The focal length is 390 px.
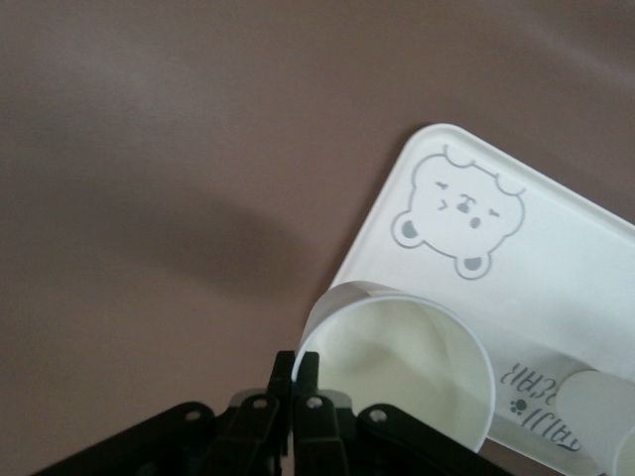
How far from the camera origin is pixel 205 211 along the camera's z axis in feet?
1.039

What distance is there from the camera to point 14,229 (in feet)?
1.032

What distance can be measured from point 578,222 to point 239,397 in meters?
0.320

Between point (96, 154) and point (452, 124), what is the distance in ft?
0.948

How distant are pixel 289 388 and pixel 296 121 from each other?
22.8cm

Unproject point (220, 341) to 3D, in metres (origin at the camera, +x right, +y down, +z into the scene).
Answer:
(-0.087, 0.086, 0.333)

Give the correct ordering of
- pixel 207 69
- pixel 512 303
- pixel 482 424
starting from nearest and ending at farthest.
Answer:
pixel 482 424 → pixel 207 69 → pixel 512 303

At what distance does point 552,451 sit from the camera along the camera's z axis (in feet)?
1.165

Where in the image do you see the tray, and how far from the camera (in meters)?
[557, 257], 0.327 meters

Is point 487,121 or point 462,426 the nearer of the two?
point 462,426

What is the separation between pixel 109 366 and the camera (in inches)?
13.15

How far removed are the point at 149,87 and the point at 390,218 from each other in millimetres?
219

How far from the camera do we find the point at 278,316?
1.087 ft

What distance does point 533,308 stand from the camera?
33.4 centimetres

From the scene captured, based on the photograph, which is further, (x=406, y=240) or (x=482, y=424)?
(x=406, y=240)

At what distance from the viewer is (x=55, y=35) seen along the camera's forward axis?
29.4 centimetres

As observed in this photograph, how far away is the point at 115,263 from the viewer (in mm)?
321

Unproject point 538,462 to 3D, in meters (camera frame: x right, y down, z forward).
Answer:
(0.200, 0.202, 0.349)
